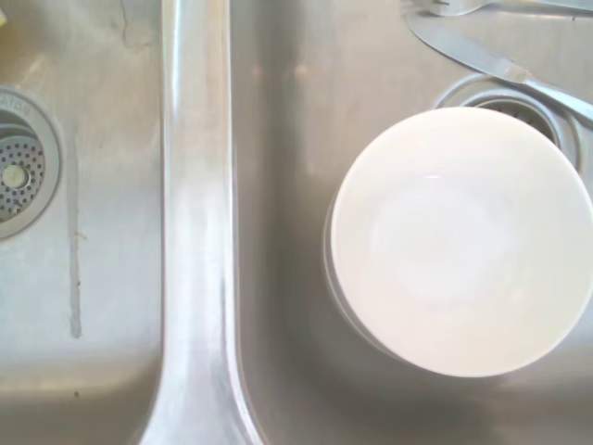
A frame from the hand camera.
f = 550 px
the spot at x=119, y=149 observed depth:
40.8 cm
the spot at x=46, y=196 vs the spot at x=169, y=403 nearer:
the spot at x=169, y=403
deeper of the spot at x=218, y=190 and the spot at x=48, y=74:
the spot at x=48, y=74
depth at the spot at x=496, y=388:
40.0 cm
